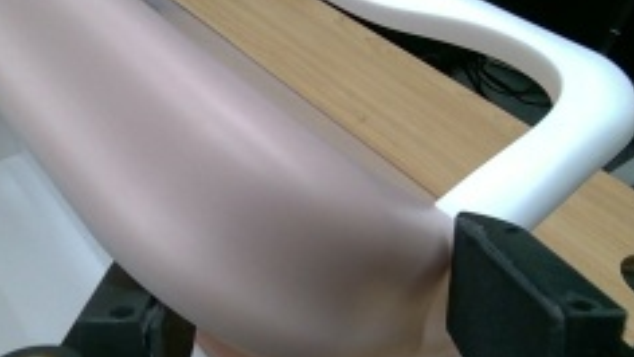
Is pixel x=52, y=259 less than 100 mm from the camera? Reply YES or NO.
NO.
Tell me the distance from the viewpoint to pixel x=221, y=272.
About 77 mm.
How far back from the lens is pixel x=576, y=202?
About 476 mm.
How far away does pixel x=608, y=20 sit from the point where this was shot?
Somewhere near 2073 mm.
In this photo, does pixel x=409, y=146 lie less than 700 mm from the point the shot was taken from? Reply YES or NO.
YES.
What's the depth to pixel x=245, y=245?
Maybe 76 mm.
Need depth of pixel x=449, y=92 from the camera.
The camera is 576 mm from pixel x=449, y=92.
